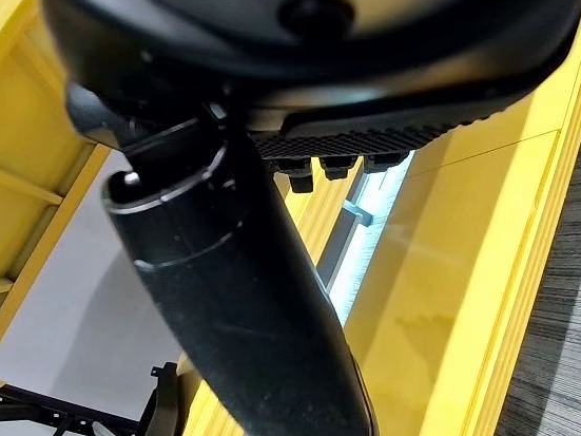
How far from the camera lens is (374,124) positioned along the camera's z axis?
0.210 ft

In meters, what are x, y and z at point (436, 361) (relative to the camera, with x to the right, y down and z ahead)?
(0.265, 0.261, 0.555)

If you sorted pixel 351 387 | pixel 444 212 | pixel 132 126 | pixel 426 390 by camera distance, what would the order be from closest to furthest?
pixel 132 126 < pixel 351 387 < pixel 426 390 < pixel 444 212

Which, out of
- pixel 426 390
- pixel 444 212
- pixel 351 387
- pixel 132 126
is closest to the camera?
pixel 132 126

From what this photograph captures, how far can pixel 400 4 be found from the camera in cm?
4.7

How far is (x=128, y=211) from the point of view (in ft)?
0.20

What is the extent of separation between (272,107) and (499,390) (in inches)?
23.40

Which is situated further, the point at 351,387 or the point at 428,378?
the point at 428,378

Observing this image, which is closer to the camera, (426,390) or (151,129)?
(151,129)

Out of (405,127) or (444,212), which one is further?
(444,212)

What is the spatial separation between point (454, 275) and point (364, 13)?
662 millimetres

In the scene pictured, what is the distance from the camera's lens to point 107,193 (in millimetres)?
64

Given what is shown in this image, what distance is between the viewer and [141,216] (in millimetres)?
62

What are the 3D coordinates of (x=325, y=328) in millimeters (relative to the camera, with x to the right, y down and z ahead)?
(9, 28, 78)

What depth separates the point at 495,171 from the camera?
650mm

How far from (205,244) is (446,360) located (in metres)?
0.61

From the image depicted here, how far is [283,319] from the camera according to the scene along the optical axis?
0.07m

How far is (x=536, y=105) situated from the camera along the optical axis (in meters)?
0.64

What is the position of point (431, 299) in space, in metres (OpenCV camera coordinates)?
(0.291, 0.167, 0.636)

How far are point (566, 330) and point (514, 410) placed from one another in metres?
0.18

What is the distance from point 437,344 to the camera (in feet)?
1.87

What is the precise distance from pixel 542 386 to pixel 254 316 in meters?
0.72

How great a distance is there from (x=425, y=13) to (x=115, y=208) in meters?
0.06
